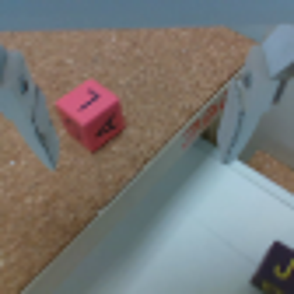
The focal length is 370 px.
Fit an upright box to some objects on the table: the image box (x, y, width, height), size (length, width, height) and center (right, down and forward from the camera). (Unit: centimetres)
1. pink letter cube: [56, 80, 70, 70], [3.8, 3.6, 3.7], [-4.3, -2.3, 28.7] cm

